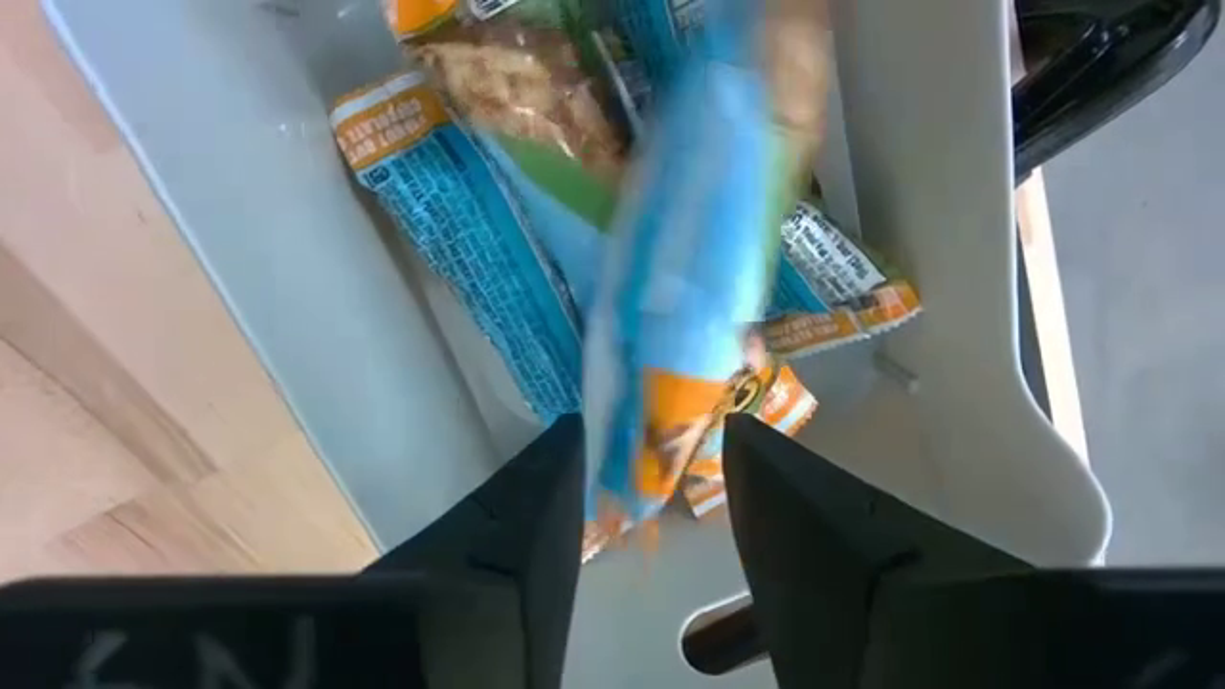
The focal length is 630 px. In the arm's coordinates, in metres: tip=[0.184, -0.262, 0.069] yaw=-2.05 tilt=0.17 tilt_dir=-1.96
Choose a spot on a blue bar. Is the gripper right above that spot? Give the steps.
Blue bar: pixel (680, 288)
Going straight down, the gripper lands at: (646, 402)
Error right in the picture: about 0.005 m
Error up in the picture: about 0.024 m
Picture right, in the arm's axes = (cos(yaw), sin(yaw)) = (cos(-2.05), sin(-2.05)) = (-0.461, -0.887)
Picture up, in the arm's axes = (-sin(yaw), cos(yaw)) = (0.887, -0.461)
Move = error right * picture right + error up * picture up = 0.005 * (-0.461, -0.887) + 0.024 * (0.887, -0.461) = (0.019, -0.015) m
Goal = tip + move = (0.184, -0.262) + (0.019, -0.015) = (0.203, -0.277) m
Length of the move = sqrt(0.019^2 + (-0.015)^2) = 0.024 m
Lined up (within 0.02 m)? 0.024 >= 0.02, so no
